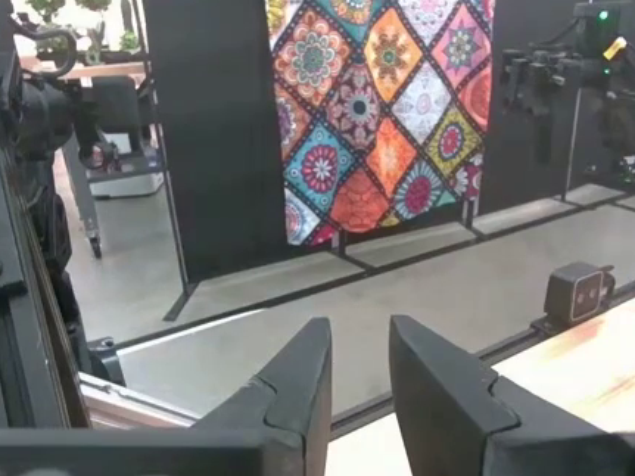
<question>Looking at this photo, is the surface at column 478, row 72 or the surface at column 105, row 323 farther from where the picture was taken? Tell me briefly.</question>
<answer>the surface at column 478, row 72</answer>
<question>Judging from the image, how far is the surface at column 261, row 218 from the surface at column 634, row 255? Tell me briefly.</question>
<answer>Estimated: 2.01 meters.</answer>
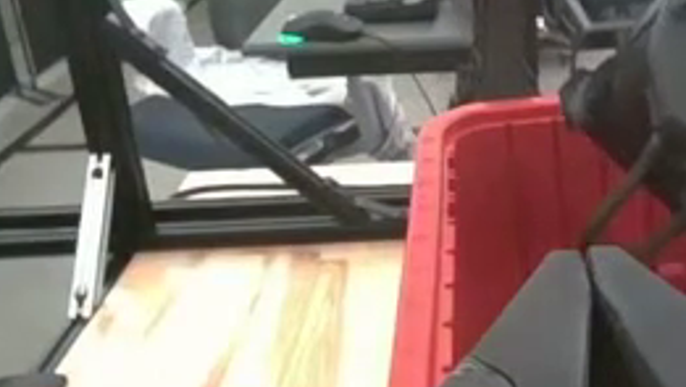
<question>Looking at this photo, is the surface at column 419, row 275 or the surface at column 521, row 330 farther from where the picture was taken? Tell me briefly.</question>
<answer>the surface at column 419, row 275</answer>
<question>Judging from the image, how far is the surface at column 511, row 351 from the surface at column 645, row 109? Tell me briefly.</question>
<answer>Estimated: 0.34 meters.</answer>
